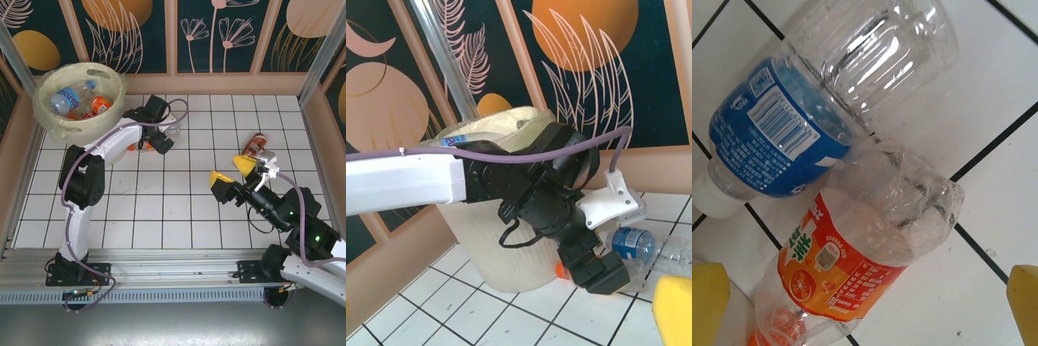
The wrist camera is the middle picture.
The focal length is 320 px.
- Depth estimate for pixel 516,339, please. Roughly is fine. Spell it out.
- five hundred thirteen millimetres
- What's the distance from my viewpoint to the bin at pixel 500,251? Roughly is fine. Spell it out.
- five hundred sixty-four millimetres
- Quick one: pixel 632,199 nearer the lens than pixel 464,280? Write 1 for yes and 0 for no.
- 1
